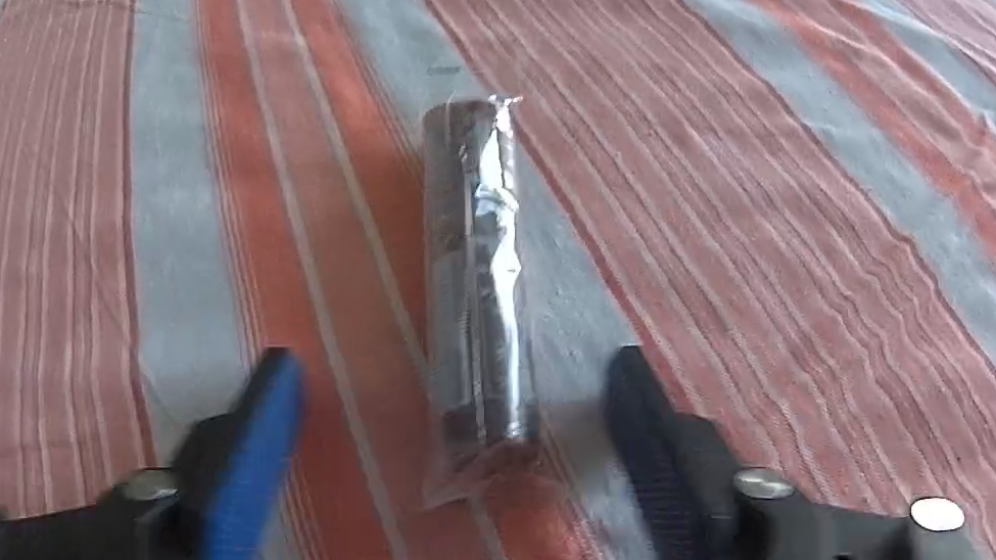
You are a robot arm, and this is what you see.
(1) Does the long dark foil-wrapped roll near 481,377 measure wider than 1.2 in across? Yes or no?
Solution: No.
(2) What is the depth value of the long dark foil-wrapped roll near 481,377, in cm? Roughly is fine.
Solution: Approximately 11 cm.
